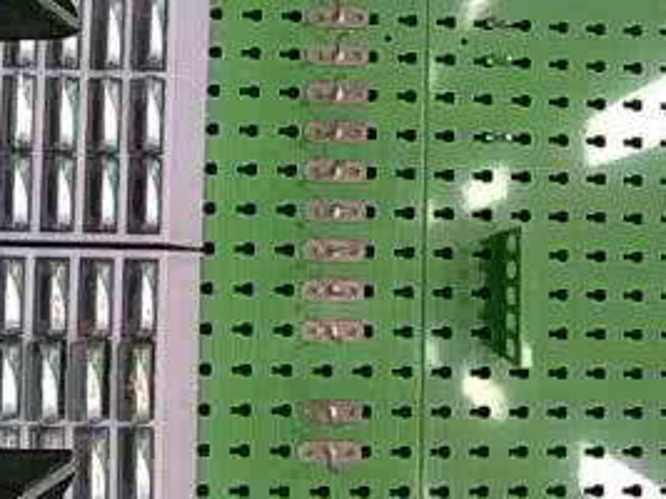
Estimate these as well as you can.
From the surface at <218, 333> to the surface at <462, 432> it is 33 cm.
The range from the camera to the surface at <218, 333> is 67 cm.
In this image, the depth of the surface at <158, 71> is roughly 53 cm.
The surface at <654, 402> has a depth from the camera of 67 cm.
From the viewpoint of this photo, the surface at <612, 28> is 69 cm away.
The z-distance from the camera to the surface at <462, 432> is 67 cm.
The picture puts the surface at <352, 435> at a depth of 67 cm.
